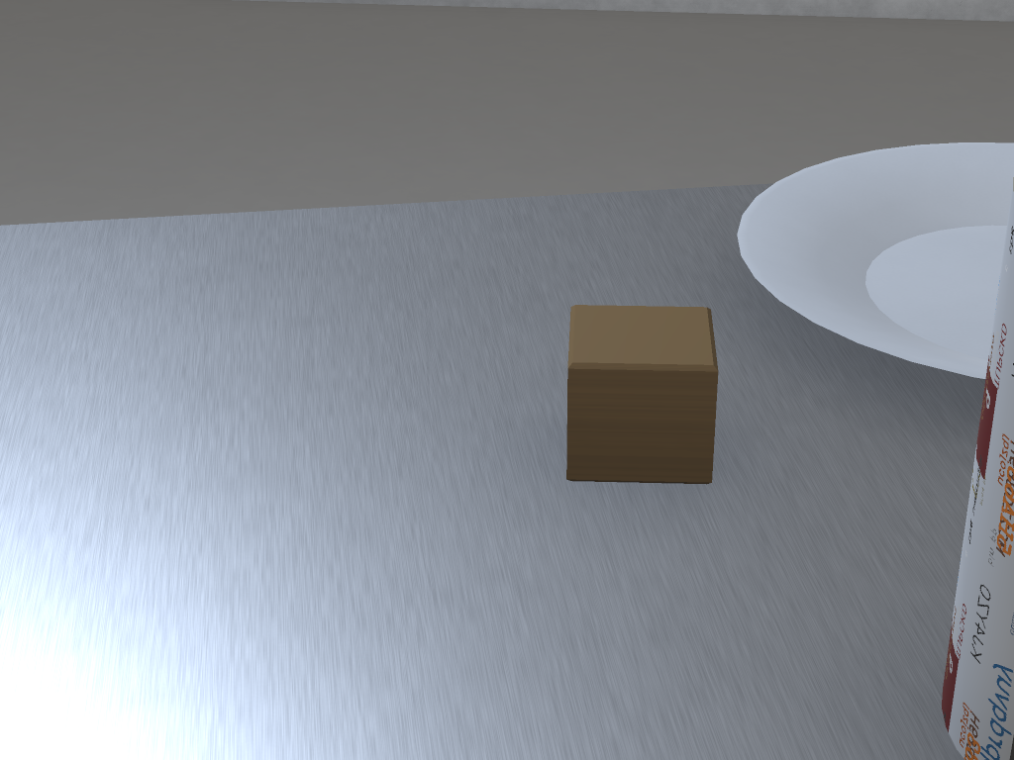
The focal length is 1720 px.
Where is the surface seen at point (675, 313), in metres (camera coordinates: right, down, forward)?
(0.046, -0.018, 0.468)

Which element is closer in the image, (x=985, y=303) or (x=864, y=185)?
(x=985, y=303)

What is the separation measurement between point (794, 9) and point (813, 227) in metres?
3.393

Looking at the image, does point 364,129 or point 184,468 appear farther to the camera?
point 364,129

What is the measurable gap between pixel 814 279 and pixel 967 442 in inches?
3.55

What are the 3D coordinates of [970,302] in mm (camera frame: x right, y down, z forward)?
(148, -25, 547)

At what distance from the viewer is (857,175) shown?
61.3cm

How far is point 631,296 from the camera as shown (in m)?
0.563

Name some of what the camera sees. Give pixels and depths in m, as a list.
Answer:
- block (641, 394): 0.445 m

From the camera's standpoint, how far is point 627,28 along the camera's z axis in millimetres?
3767

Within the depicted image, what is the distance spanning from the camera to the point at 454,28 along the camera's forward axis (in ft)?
12.389

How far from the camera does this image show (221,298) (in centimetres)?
56.4

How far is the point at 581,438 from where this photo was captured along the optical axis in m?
0.452

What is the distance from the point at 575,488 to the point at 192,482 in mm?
103

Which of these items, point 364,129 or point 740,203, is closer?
point 740,203

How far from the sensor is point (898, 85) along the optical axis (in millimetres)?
3401

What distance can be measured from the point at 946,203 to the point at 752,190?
7.4 cm

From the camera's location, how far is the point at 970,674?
34.3 cm
